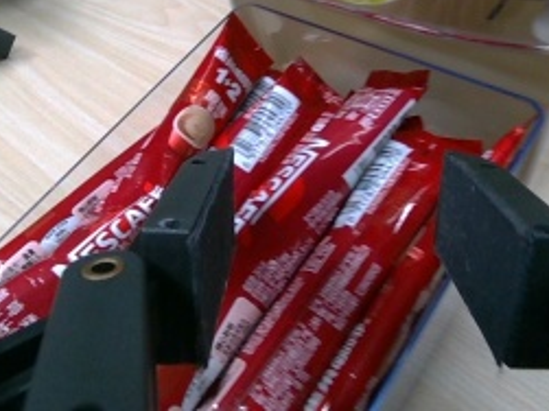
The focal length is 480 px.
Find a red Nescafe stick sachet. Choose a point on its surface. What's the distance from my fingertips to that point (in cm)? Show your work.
Where the fingertips would meet: pixel (327, 176), depth ~ 11.2 cm
Red Nescafe stick sachet: pixel (285, 215), depth ~ 13.2 cm
Forward = object depth - fingertip depth = 13.2 - 11.2 = 2.0 cm
Right of the fingertips ~ -1.0 cm
Down from the fingertips ~ 1.2 cm
Straight-line distance = sqrt(forward**2 + right**2 + down**2) = sqrt(2.0**2 + (-1.0)**2 + 1.2**2) = 2.5 cm
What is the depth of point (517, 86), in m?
0.132
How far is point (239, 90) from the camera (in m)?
0.179
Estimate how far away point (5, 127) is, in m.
0.283
